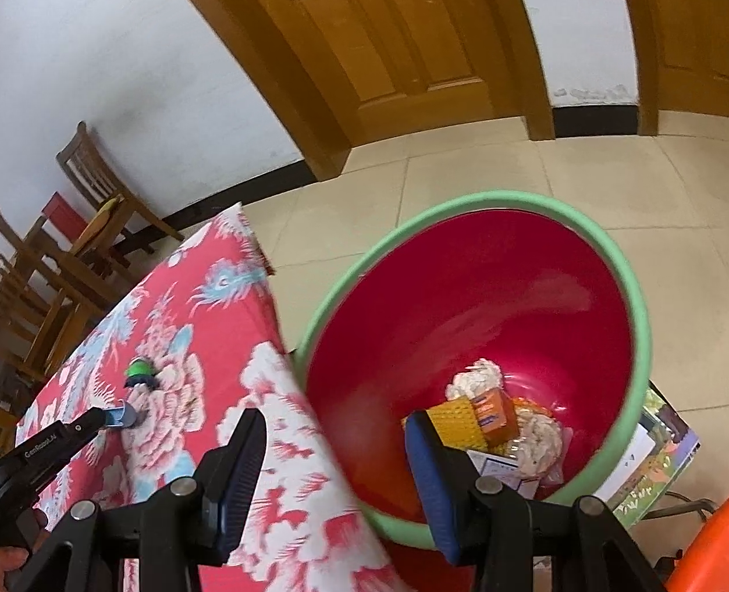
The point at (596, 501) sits 2.5 inches from the camera.
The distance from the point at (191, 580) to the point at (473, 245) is 11.5 inches.
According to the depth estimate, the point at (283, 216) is 57.1 inches from the camera.
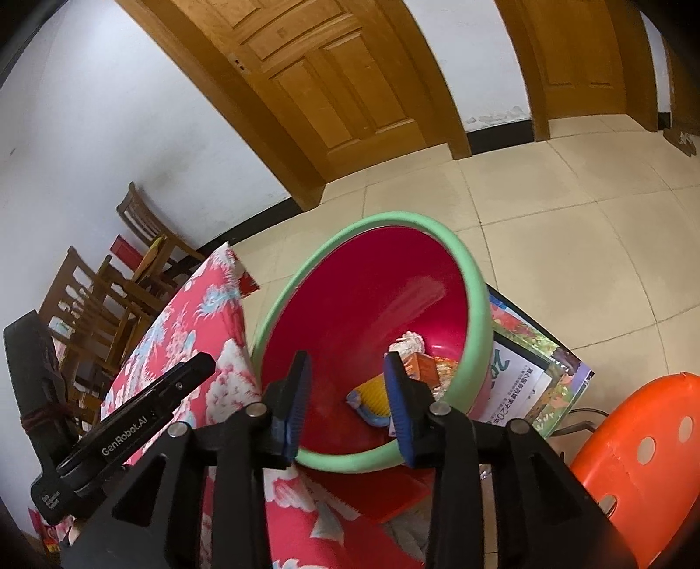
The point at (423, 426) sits 2.9 inches from the camera.
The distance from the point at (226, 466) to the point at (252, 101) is 60.1 inches.
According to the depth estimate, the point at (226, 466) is 2.1 inches from the camera.
